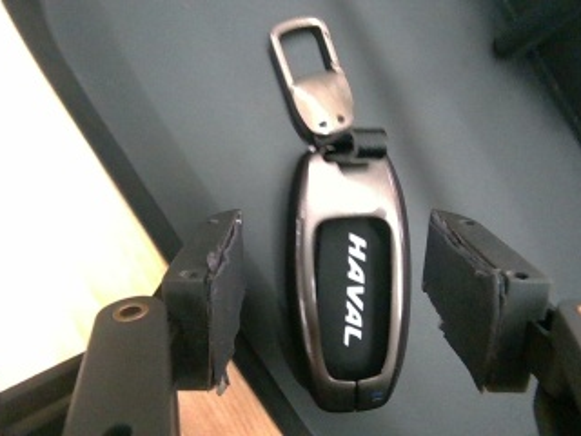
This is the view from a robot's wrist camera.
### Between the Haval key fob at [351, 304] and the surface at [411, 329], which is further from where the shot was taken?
The surface at [411, 329].

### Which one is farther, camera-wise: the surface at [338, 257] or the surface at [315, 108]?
The surface at [315, 108].

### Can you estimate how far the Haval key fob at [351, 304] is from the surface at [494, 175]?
0.080 meters.

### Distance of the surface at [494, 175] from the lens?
0.148 meters.

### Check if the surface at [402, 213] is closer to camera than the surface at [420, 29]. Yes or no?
Yes.

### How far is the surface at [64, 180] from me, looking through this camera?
0.137 meters.

